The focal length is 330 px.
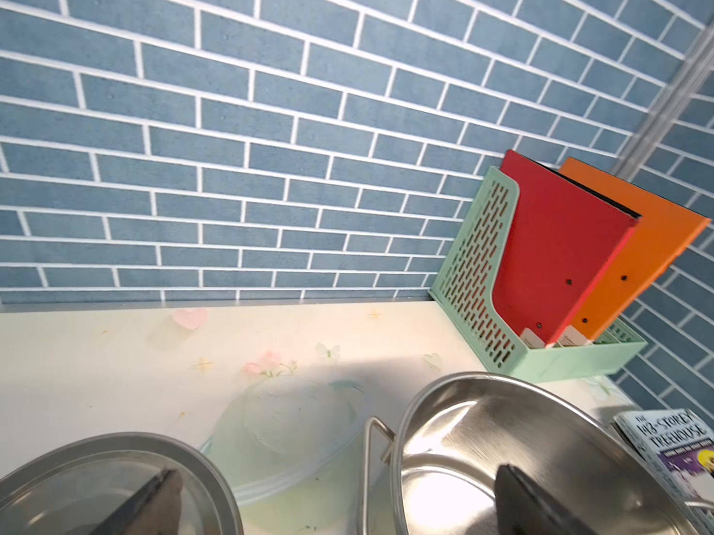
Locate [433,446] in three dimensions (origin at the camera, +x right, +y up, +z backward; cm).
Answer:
(9.0, -19.9, -38.0)

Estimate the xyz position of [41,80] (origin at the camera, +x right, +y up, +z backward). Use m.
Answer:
(-0.342, 0.190, -0.344)

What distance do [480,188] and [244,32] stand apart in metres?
0.459

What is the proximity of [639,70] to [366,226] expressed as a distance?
21.16 inches

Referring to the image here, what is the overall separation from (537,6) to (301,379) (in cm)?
59.9

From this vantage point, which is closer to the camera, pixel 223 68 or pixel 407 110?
pixel 223 68

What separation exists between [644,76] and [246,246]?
757mm

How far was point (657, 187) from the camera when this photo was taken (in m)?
0.695

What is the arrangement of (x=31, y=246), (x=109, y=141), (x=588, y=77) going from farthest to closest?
1. (x=588, y=77)
2. (x=31, y=246)
3. (x=109, y=141)

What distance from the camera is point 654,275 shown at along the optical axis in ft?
1.723

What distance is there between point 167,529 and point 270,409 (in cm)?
37.0

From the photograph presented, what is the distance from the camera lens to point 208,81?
400mm

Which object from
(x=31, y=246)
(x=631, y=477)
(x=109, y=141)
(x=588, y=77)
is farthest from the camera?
(x=588, y=77)

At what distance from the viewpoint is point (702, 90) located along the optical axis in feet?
2.123

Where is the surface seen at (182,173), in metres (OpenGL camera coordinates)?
(-0.243, 0.120, -0.444)

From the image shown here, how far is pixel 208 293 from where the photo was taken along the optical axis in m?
0.561

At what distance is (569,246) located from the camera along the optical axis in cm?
49.7

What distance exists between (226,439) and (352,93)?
0.457 m

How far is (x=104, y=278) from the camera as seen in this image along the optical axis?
0.482 meters

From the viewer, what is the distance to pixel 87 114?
374 mm

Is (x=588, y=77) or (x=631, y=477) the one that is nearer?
(x=631, y=477)

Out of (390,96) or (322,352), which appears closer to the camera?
(390,96)

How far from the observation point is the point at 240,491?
336mm
